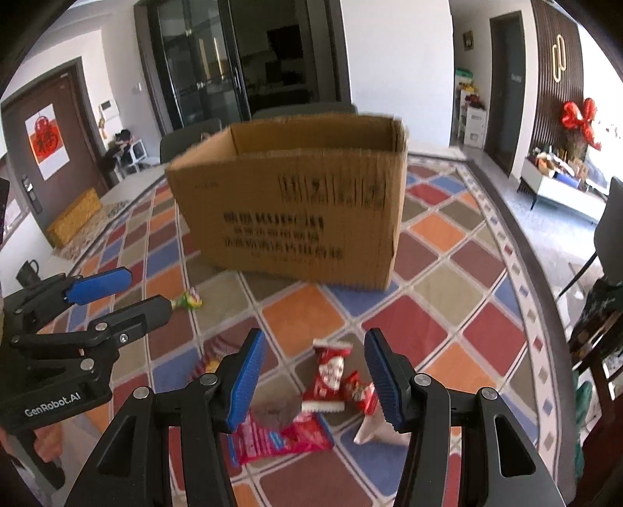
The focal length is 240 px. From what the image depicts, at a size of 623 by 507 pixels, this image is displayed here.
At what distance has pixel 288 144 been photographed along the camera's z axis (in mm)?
291

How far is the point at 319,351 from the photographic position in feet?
0.663

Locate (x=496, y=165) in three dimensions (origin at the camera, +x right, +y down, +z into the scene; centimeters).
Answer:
(223.6, -127.2, 213.7)

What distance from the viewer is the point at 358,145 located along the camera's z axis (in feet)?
0.879

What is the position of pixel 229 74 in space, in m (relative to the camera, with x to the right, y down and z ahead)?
(-0.596, -1.346, 1.184)

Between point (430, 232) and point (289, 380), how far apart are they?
26.2 centimetres

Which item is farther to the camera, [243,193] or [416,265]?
[416,265]

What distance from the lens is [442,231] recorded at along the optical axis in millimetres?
307

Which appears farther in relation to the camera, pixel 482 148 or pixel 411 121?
pixel 482 148

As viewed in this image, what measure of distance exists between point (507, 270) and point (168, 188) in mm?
783

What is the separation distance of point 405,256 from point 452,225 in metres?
0.111

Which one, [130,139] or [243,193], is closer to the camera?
[243,193]

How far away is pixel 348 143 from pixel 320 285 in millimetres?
178

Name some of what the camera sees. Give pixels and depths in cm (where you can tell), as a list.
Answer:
- red-and-white snack packet (327,374): 17.6 cm
- dark mug (27,271)
- green-yellow candy (189,301): 24.6 cm
- pink-red packet (280,437): 14.7 cm
- yellow box (74,222)
- small red packet (360,390): 16.8 cm

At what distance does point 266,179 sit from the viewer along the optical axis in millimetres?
177

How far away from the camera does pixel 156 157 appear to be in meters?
1.647

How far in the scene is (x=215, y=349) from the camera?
0.212 m

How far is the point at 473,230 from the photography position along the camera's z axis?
301 millimetres
